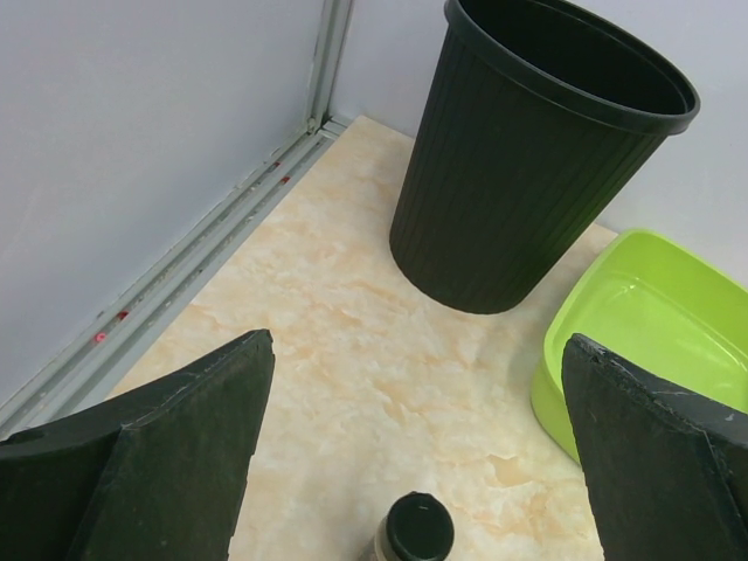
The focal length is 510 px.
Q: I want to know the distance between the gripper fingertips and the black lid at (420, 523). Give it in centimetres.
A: About 18cm.
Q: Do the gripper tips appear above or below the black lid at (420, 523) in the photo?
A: Above.
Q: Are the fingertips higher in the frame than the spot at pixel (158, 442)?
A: Yes.
